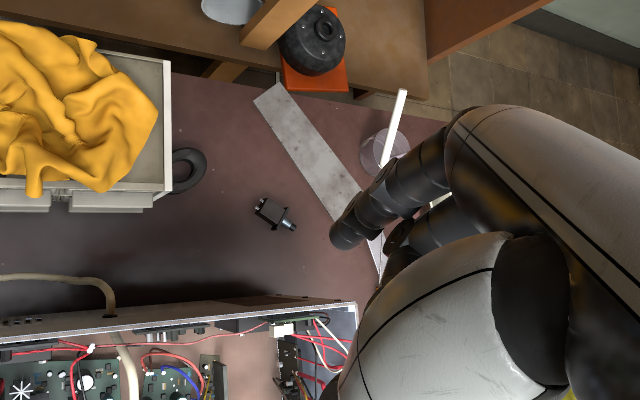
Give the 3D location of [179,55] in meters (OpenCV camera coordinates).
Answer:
(-0.296, -0.305, 1.003)

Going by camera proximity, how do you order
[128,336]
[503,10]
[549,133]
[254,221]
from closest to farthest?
[549,133]
[128,336]
[254,221]
[503,10]

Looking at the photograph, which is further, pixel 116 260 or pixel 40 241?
pixel 116 260

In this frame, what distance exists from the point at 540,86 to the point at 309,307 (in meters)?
1.595

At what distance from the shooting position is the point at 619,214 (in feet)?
0.290

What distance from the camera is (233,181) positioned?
0.494 meters

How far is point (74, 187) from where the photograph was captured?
34.3cm

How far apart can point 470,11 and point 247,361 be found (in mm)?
764

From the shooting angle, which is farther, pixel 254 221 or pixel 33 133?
pixel 254 221

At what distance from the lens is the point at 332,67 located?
81.0cm

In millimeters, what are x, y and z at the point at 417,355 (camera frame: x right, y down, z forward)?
(22, 34, 105)

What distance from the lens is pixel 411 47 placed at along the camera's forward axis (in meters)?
0.980

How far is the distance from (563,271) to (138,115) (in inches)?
13.56

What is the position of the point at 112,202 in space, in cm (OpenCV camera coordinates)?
(-15.9, 0.2, 36.5)

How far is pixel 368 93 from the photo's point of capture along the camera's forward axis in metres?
1.186

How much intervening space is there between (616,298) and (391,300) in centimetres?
4.8

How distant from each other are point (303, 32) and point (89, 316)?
56.3 cm

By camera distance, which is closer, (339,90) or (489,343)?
(489,343)

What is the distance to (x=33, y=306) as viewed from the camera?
390 millimetres

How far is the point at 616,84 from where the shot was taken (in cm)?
194.9

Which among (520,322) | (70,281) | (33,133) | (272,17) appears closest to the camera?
(520,322)

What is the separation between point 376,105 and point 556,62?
0.894 meters

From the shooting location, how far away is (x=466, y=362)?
0.325 ft
